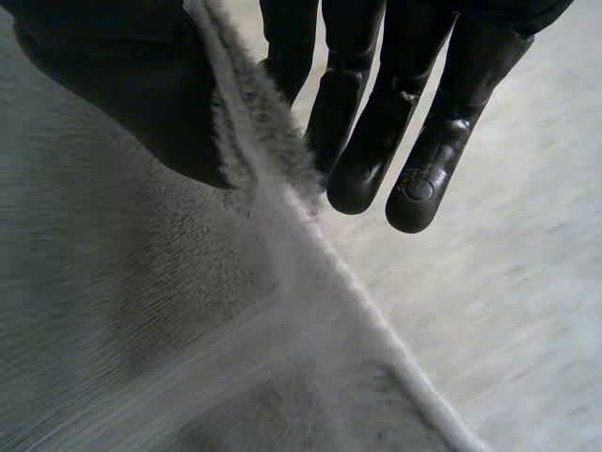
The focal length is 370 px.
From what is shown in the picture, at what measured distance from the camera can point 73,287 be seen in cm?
54.6

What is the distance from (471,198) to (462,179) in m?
0.040

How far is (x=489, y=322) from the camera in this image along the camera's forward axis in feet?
2.112

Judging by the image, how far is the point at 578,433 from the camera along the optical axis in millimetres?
609

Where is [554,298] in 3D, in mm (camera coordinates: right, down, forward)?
(463, 137, 662)

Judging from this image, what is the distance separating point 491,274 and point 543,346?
0.483 ft

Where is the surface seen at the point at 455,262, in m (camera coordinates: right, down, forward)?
(0.284, 0.071, 0.665)

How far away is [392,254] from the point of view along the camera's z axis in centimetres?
65.9

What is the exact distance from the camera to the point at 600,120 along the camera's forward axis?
754 mm

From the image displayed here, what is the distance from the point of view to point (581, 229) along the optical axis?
69.7 cm

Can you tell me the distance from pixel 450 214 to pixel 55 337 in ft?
2.208

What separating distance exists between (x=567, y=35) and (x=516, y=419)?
2.582ft

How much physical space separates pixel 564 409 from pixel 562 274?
229mm

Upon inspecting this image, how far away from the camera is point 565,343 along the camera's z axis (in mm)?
644

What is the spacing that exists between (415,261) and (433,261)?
0.033 metres

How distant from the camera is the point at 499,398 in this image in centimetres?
61.3

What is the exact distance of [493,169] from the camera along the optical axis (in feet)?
2.341

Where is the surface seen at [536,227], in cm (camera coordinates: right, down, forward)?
(45.0, 0.8, 69.2)
